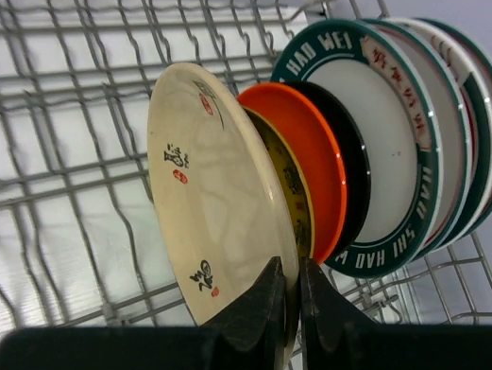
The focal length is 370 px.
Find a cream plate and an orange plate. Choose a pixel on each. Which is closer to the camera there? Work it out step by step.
Cream plate: at (221, 205), depth ≈ 19.7 cm
Orange plate: at (279, 103), depth ≈ 26.5 cm
Compare the depths: 19.7 < 26.5
Answer: cream plate
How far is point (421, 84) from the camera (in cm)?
21.4
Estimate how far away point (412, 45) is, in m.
0.240
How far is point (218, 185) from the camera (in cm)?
19.3
